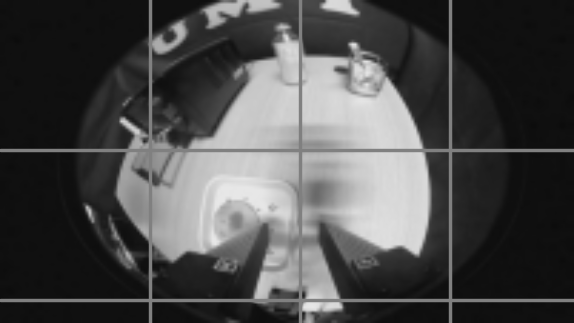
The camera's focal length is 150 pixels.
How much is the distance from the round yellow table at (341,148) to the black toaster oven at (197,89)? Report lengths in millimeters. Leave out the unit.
278
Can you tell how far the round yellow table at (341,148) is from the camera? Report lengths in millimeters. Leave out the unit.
217
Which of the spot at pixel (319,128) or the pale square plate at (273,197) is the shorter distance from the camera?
pale square plate at (273,197)
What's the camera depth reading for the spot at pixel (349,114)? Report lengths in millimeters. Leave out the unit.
239
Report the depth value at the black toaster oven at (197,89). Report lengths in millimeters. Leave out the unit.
188
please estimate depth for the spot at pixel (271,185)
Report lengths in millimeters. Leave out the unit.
212
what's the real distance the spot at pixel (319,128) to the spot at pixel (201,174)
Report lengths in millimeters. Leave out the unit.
245
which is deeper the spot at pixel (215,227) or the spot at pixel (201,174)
spot at pixel (201,174)
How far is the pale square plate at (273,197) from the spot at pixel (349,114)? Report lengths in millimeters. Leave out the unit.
211
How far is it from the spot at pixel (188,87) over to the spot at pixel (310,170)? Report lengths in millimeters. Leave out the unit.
262
